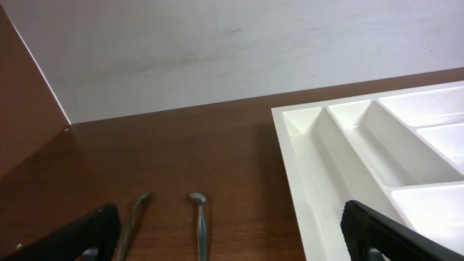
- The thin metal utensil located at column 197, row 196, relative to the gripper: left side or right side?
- left
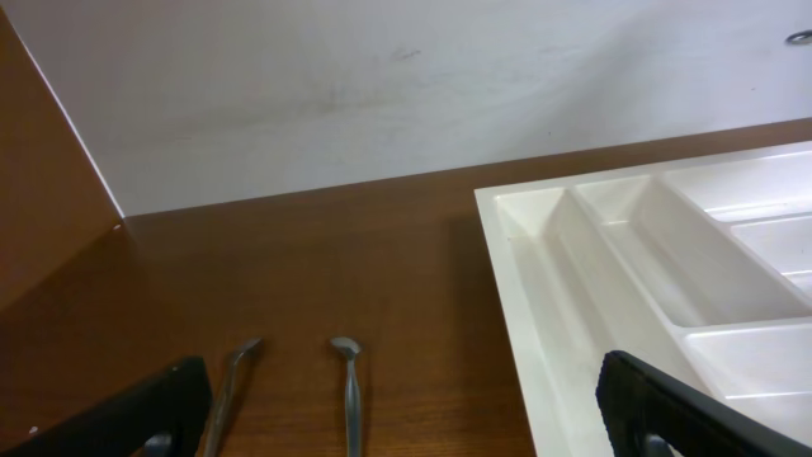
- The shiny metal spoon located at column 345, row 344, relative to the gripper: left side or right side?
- left
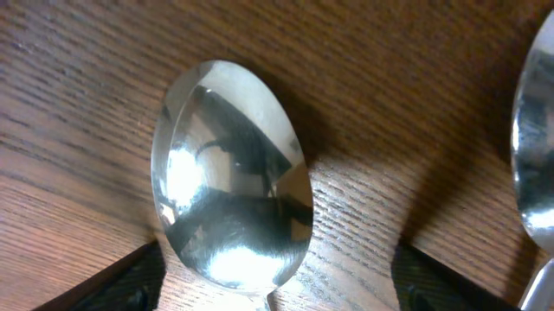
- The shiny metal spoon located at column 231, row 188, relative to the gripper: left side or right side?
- left
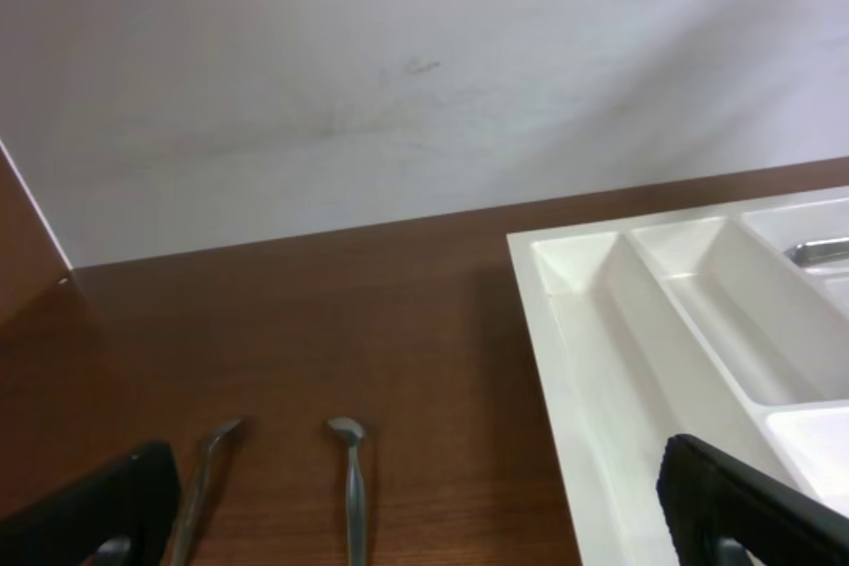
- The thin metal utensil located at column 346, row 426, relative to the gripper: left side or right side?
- left
